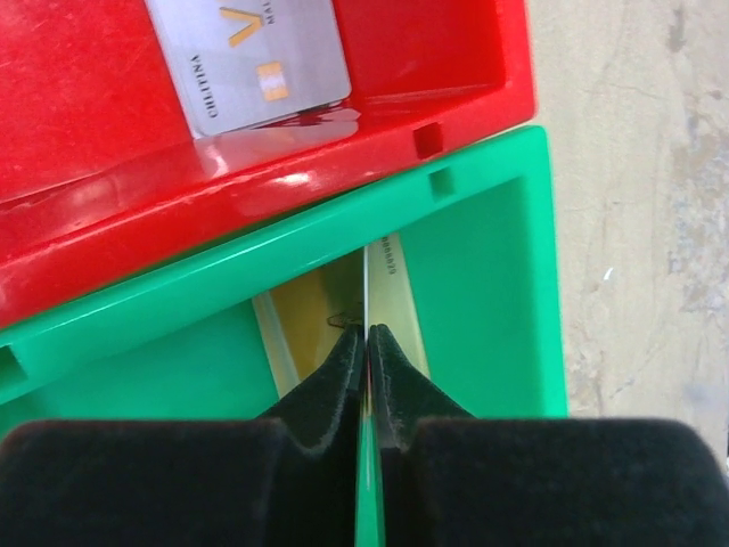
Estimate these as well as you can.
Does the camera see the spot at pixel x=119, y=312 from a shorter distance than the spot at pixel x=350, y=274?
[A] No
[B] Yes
B
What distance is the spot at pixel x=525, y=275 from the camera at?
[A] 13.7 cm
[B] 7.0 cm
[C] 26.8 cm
A
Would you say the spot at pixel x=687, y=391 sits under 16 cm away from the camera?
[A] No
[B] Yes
A
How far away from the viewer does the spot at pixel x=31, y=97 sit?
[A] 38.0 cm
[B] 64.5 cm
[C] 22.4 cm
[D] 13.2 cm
D
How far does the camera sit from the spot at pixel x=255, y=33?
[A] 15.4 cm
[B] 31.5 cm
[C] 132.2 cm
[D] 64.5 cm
A
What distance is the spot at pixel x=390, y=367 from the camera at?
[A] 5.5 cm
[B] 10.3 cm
B
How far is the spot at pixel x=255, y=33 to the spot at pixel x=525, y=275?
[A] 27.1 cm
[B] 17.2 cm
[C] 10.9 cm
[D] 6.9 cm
C
